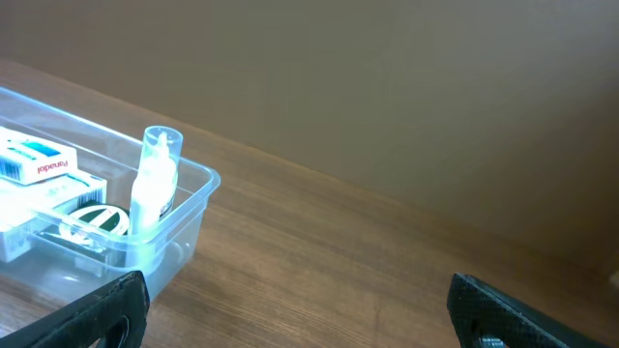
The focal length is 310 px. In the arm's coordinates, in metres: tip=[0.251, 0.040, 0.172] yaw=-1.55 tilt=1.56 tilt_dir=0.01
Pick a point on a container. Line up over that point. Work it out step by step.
Container: at (52, 274)
Spot straight below the gripper: below the picture
Error right in the picture: about -0.176 m
Error up in the picture: about 0.137 m
Picture right, in the arm's axes = (cos(yaw), sin(yaw)) = (cos(-1.55), sin(-1.55)) = (0.021, -1.000)
Picture up, in the arm's axes = (-sin(yaw), cos(yaw)) = (1.000, 0.021)
Move = error right * picture right + error up * picture up = -0.176 * (0.021, -1.000) + 0.137 * (1.000, 0.021) = (0.133, 0.179) m
Goal = tip + move = (0.251, 0.040) + (0.133, 0.179) = (0.384, 0.219) m
Distance to move = sqrt(0.133^2 + 0.179^2) = 0.223 m
Lined up to begin with (within 0.02 m)? 0.223 >= 0.02, so no
